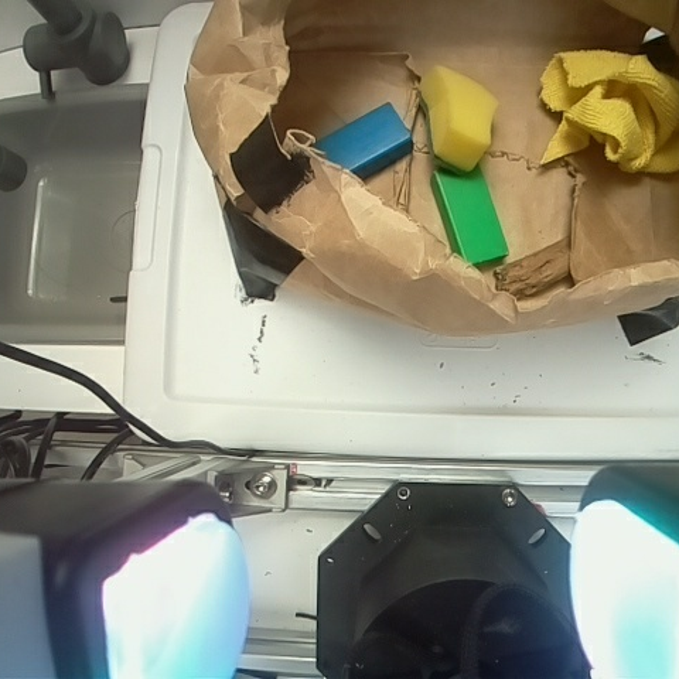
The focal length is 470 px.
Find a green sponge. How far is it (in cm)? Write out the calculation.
Pixel: (470, 215)
Edges: (454, 171), (486, 265)
Apparent span = √((486 − 454)² + (265 − 171)²) = 99 px
True span ≈ 5.8 cm
Depth = focal length × true span / apparent span = 470 × 5.8 / 99 = 27.5 cm
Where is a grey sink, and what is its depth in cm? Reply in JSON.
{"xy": [44, 228], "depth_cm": 32.6}
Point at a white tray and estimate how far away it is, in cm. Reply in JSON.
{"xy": [385, 384], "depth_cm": 27.7}
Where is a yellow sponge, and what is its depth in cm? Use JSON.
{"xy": [461, 116], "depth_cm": 24.8}
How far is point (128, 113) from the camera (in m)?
0.313
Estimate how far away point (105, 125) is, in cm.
31.7
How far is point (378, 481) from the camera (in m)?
0.274
